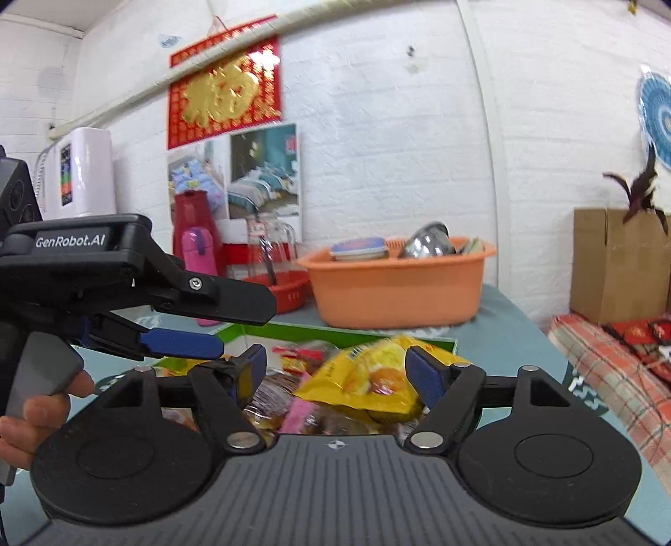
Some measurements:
Input: Pixel (x=238, y=148) to pixel (x=345, y=73), how far?
A) 12.2 in B) 7.3 in
Output: A) 12.2 in
Input: what is the distance from camera to pixel (x=133, y=182) minus the distance to pixel (x=473, y=98)
A) 8.4 in B) 4.6 in
Output: A) 8.4 in
Input: Calculate the distance from pixel (x=473, y=98) to pixel (x=354, y=229).
A) 16.2 in B) 29.5 in
Output: A) 16.2 in
Input: depth from camera for pixel (x=312, y=113)
A) 25.7 in B) 39.6 in
Output: A) 25.7 in
Input: Pixel (x=133, y=182) from pixel (x=312, y=113), distance?
A) 49.4 in B) 23.3 in C) 33.9 in
Output: B) 23.3 in
Input: What's the camera's distance to pixel (x=345, y=73)?
A) 43.7 in B) 24.2 in C) 13.4 in
Output: B) 24.2 in
